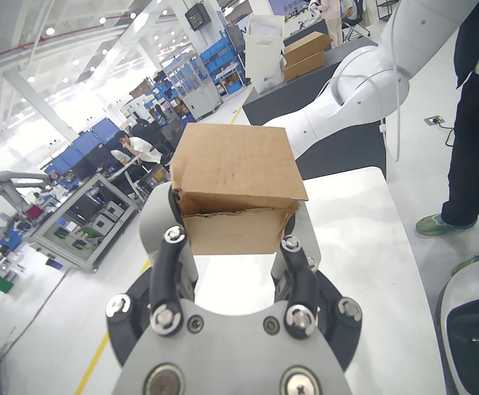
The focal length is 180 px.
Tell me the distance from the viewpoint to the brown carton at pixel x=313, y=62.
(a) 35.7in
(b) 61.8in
a

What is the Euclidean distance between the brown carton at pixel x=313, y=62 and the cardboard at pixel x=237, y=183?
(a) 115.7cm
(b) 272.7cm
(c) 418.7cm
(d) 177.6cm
a

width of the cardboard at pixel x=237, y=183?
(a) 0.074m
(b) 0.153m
a

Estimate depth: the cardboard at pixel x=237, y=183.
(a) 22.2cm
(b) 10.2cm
b

